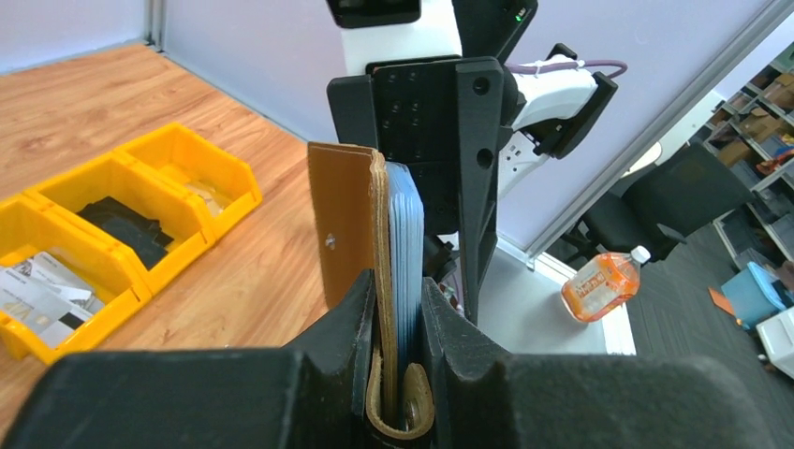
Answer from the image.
Need the orange bottle's length.
Answer:
20.0 centimeters
teleop here, will the orange bottle fit between the pads at 15 centimeters open? (Y/N)
Answer:
Y
Report the depth value at the orange bottle.
Answer:
82.3 centimeters
